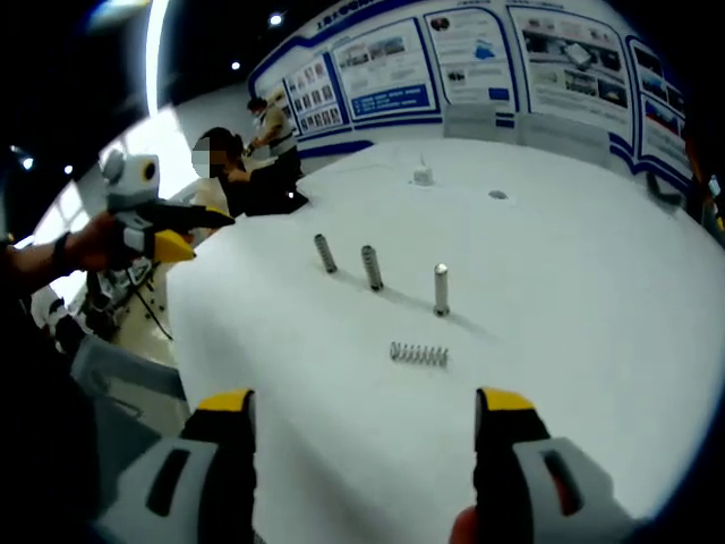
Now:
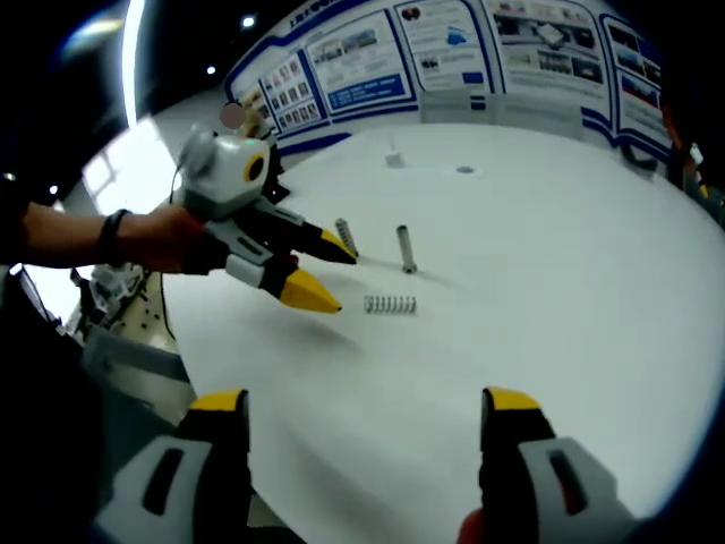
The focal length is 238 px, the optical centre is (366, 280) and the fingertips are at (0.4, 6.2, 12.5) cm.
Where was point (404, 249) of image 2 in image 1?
[440, 292]
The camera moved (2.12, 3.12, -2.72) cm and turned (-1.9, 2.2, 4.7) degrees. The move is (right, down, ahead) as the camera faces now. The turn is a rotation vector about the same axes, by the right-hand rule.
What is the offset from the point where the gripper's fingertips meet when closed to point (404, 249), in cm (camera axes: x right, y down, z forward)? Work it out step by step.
In image 1: (440, 292)
Lens distortion: small
Corrected for the turn = (440, 292) rotated by (1.9, -2.2, -4.7) degrees = (430, 278)
Parallax in y = 278 - 249 = 29 px
Pixels from centre = 278 - 280 = -2 px
Depth = (focal length · move down - pixels from centre · move ahead) / parallax = (238 · 3.12 - (-2) · (-2.72)) / 29 = (742.56 - 5.44) / 29 = 737.12 / 29 = 25.4 cm
Right of the camera ≈ 4.2 cm
Down from the camera ≈ -3.4 cm
From the fingertips = (right, down, depth) - fingertips = (4.2, -3.4, 25.4) - (0.4, 6.2, 12.5) = (3.8, -9.6, 12.9) cm
Would closing now pinch that exact spot? no
